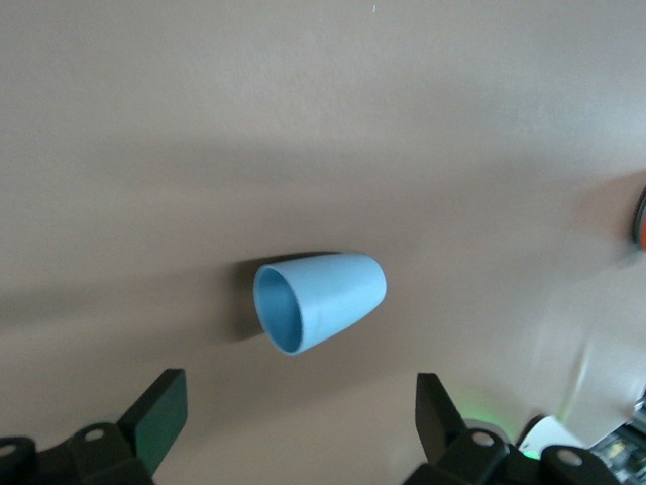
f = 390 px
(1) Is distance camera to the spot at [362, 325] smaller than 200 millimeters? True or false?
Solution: false
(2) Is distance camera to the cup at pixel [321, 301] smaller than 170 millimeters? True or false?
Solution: false
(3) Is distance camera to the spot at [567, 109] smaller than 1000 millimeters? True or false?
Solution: true
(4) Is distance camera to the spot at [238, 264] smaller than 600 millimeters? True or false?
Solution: true
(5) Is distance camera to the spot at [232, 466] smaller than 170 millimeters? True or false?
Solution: false
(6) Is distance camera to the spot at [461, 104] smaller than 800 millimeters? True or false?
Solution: true
